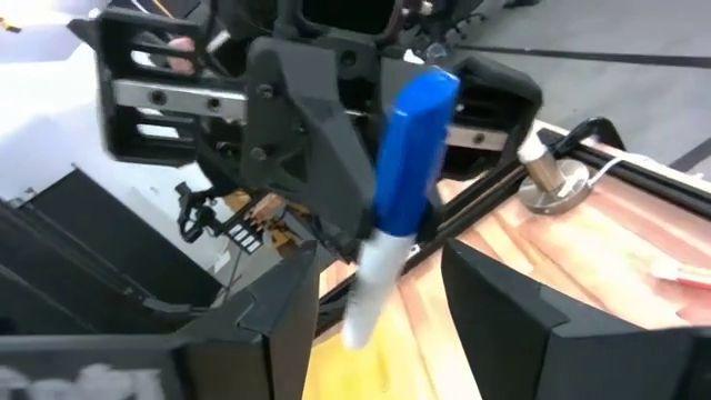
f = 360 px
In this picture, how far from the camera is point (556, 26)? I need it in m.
3.068 m.

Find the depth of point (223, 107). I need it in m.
0.140 m.

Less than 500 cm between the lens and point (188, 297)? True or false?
True.

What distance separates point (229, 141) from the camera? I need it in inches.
6.2 in.

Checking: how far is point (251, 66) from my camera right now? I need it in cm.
12.1 cm.

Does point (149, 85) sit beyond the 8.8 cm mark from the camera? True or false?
True.

